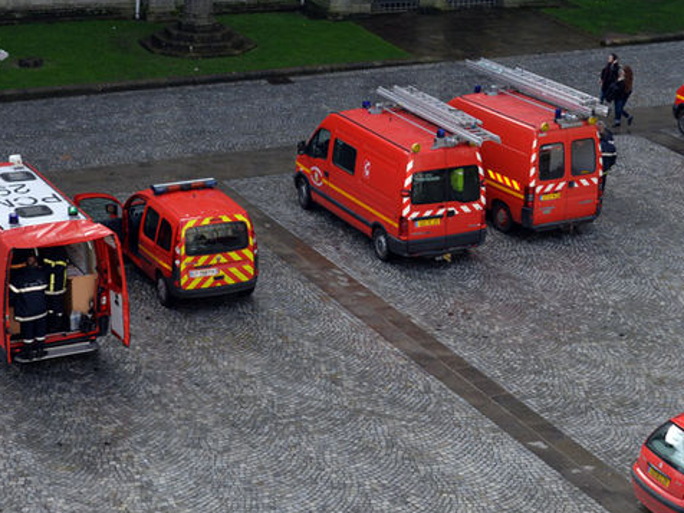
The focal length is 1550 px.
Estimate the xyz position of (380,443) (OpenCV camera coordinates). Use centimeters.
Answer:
(52, 254, 2128)

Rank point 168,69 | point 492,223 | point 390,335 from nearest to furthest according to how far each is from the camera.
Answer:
point 390,335 < point 492,223 < point 168,69

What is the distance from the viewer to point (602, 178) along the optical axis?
29139 millimetres

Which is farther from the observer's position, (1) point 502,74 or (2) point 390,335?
(1) point 502,74

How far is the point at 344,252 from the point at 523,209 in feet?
11.1

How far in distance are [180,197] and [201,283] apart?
5.48 feet

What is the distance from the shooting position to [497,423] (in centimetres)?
2195

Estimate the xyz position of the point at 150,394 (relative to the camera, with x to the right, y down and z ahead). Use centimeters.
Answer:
(-274, 197, 2251)

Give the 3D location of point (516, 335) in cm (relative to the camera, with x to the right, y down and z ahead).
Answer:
(278, 126, 2472)

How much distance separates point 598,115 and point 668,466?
10.9 metres

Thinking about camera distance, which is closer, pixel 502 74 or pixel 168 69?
pixel 502 74

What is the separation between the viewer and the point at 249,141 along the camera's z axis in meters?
33.1

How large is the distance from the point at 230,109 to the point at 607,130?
895cm

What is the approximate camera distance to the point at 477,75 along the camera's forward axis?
3764 centimetres

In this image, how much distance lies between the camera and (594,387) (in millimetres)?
23056

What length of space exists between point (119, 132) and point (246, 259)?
9.24 metres

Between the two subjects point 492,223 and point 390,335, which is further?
point 492,223

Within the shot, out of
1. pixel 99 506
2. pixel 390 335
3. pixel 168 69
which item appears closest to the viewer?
pixel 99 506

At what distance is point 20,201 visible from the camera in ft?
76.3

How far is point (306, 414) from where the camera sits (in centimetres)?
2200

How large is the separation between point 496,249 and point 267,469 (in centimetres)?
914

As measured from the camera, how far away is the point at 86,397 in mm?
22341

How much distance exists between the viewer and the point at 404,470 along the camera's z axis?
2060 centimetres
